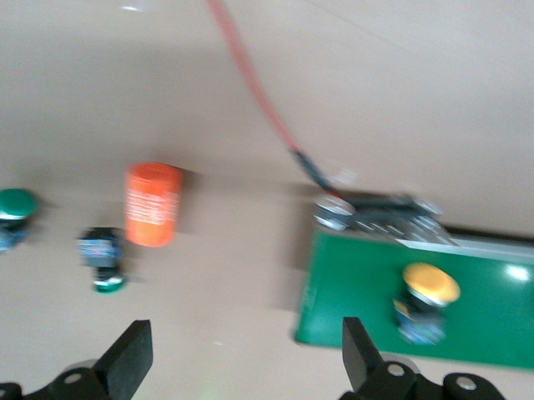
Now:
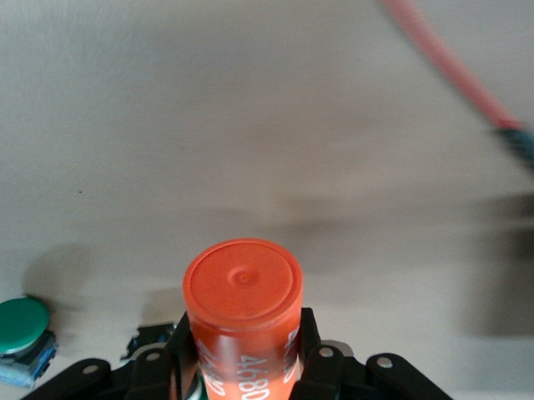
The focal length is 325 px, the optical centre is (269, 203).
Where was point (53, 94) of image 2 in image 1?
[100, 81]
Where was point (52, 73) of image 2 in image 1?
[103, 72]
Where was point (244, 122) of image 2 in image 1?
[187, 119]
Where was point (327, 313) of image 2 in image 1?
[209, 235]
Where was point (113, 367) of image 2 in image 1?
[61, 258]
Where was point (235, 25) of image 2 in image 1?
[192, 79]
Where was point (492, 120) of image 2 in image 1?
[289, 144]
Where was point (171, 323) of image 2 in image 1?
[113, 227]
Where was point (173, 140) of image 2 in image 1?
[151, 118]
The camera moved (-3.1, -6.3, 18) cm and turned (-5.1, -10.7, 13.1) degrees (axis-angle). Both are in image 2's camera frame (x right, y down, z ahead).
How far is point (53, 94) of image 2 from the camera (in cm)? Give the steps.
Match in image 1: (100, 81)
Lens distortion: small
With the camera's turn undone = (100, 81) rotated by (5.1, 10.7, -13.1) degrees = (142, 92)
Disparity in x = 142 - 53 = 89 px
Pixels from centre = 142 - 269 = -127 px
Depth = (focal length * move right - pixels from centre * move ahead) / disparity = (325 * (-3.1) - (-127) * 18) / 89 = (-1007.5 - (-2286)) / 89 = 1278.5 / 89 = 14.4 cm
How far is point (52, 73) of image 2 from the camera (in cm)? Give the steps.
Match in image 1: (103, 72)
Lens distortion: small
With the camera's turn undone = (103, 72) rotated by (5.1, 10.7, -13.1) degrees = (143, 83)
Disparity in x = 143 - 52 = 91 px
Pixels from centre = 143 - 269 = -126 px
Depth = (focal length * move right - pixels from centre * move ahead) / disparity = (325 * (-3.1) - (-126) * 18) / 91 = (-1007.5 - (-2268)) / 91 = 1260.5 / 91 = 13.9 cm
